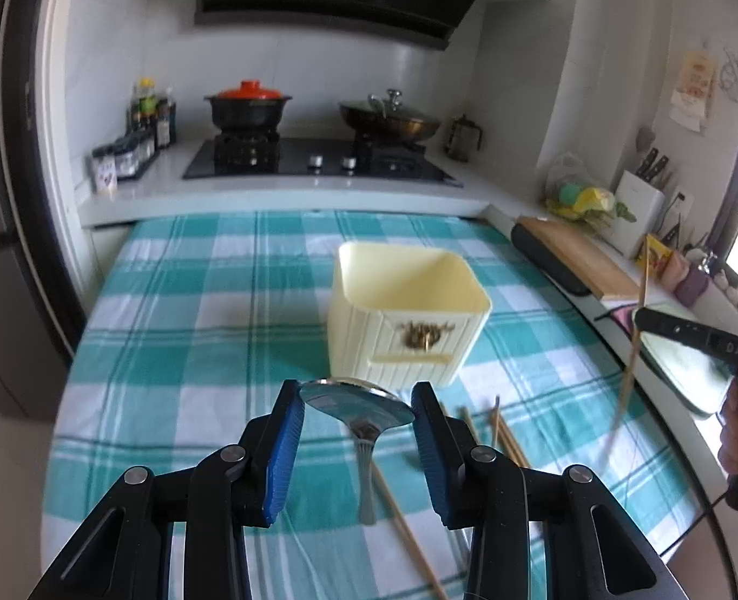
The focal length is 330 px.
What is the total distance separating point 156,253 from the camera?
51.7cm

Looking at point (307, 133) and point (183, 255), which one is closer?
point (183, 255)

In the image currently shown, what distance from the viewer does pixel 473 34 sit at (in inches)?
39.33

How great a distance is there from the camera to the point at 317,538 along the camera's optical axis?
239mm

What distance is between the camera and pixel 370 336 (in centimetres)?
32.3

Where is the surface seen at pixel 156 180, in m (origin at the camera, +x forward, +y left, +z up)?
(0.644, 0.504, 0.288)

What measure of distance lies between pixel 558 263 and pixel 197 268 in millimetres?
708

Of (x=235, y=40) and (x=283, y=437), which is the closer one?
(x=283, y=437)

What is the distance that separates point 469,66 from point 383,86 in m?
0.398

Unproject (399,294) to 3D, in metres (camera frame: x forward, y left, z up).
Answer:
(0.441, -0.040, 0.007)

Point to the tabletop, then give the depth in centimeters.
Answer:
[185, 326], 40.3 centimeters

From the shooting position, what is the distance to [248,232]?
61.3 cm

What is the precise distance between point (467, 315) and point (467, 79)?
1.272m

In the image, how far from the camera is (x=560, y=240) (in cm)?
69.0

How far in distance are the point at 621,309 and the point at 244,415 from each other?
0.670 meters

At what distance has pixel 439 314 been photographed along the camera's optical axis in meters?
0.319

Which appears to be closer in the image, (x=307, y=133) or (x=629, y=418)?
(x=629, y=418)

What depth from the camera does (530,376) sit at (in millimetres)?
445
